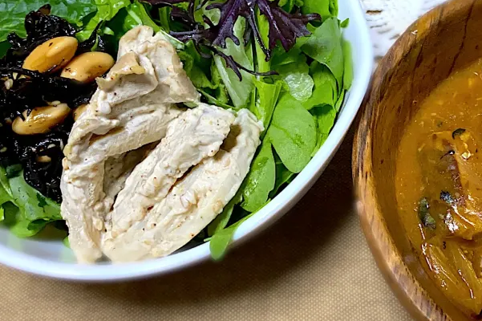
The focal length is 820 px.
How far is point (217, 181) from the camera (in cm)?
29.9
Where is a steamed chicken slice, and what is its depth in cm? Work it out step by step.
Position in the image: (118, 129)
Edge pixels: (70, 245), (163, 38)
Apparent size = sqrt((163 - 70)^2 + (245 - 38)^2) = 227 px
True size: about 8.2 cm
Depth = focal length * true size / apparent size = 820 * 8.2 / 227 = 29.6 cm
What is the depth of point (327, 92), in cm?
31.6
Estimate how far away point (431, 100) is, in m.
0.321
